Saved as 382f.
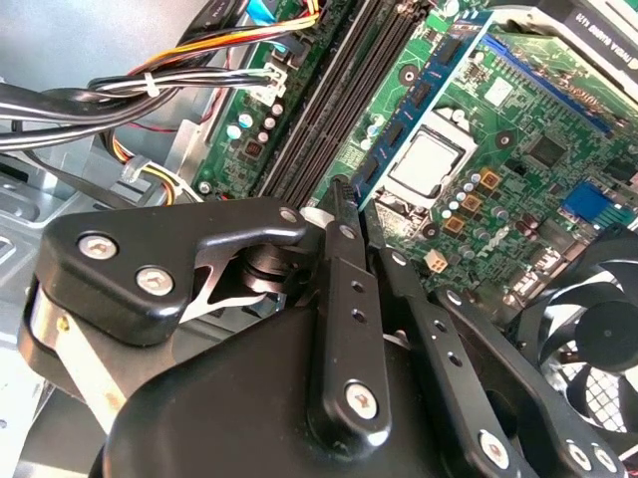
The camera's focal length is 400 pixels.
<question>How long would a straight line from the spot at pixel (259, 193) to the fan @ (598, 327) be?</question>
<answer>19.6 centimeters</answer>
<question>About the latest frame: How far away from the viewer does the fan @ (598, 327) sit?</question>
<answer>20.3 centimeters</answer>
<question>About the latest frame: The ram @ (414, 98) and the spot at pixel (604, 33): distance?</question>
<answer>7.6 centimeters</answer>
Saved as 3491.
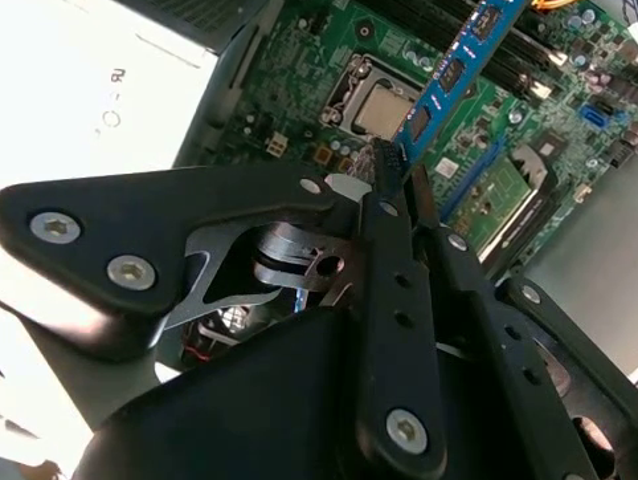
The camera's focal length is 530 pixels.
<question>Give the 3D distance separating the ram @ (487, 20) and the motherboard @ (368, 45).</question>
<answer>17.7 centimeters</answer>
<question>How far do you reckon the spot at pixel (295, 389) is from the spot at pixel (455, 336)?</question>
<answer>4.1 centimeters</answer>
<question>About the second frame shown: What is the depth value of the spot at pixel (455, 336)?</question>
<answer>10.3 centimeters</answer>
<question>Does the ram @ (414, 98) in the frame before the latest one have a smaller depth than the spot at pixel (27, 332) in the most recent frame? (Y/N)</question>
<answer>N</answer>
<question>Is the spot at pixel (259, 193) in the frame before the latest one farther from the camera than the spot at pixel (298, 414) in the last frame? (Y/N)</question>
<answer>Y</answer>
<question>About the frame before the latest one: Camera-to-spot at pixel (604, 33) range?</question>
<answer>15.1 centimeters</answer>
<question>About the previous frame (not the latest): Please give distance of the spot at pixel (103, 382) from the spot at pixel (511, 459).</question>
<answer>7.1 centimeters</answer>
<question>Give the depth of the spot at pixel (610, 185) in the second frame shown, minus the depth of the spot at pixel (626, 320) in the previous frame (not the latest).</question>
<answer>15.2 centimeters</answer>
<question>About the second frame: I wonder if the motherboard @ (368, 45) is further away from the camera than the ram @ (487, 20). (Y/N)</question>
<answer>Y</answer>
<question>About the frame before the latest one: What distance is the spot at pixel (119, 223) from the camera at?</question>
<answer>8.1 centimeters</answer>
